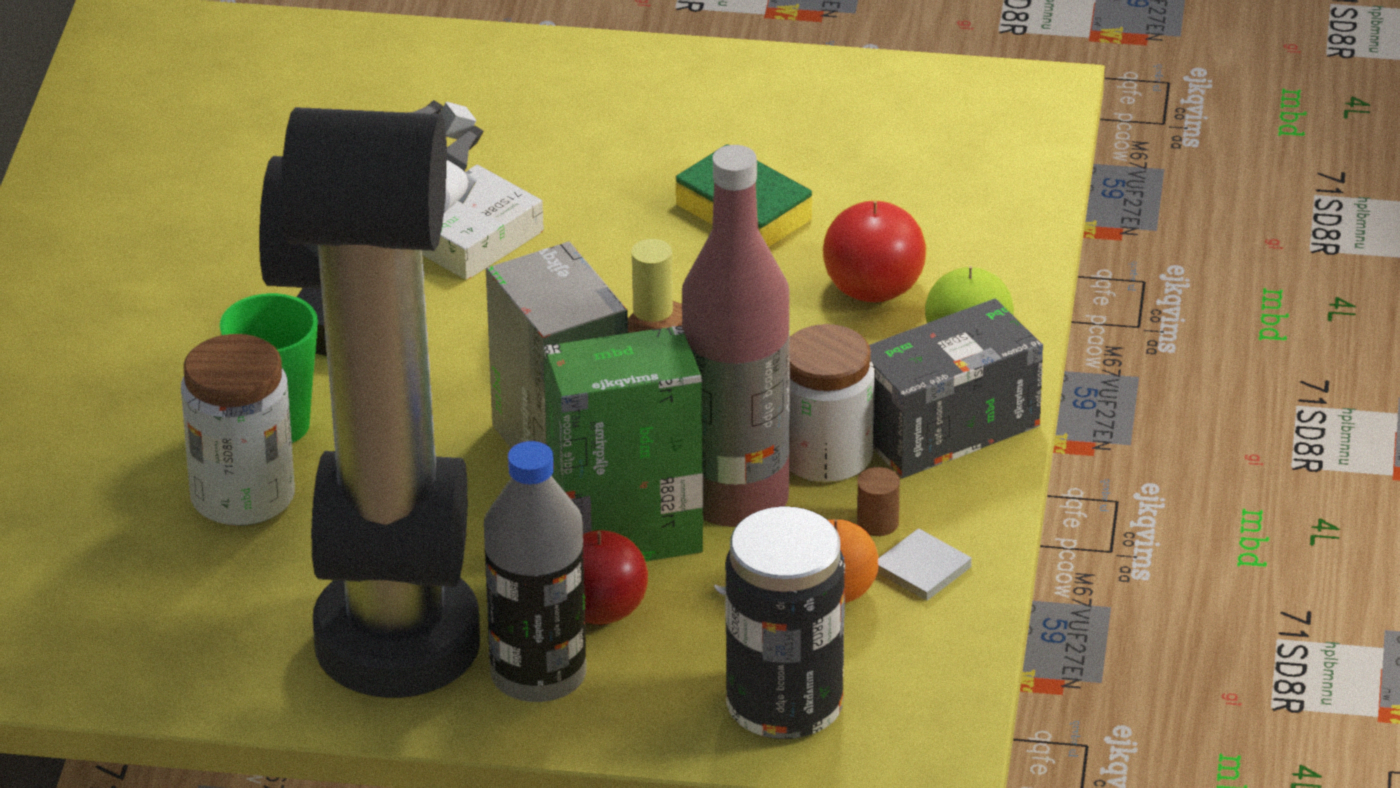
**Measured from the camera, is the box seen at (629,437) farther than the spot at (177,13)?**
No

**Q: distance between the bottle seen at (535,582) and the box seen at (629,437)? I need it in meters.**
Best guess: 0.16 m.

**Under 8.6 m from the camera, the bottle seen at (535,582)?**
Yes

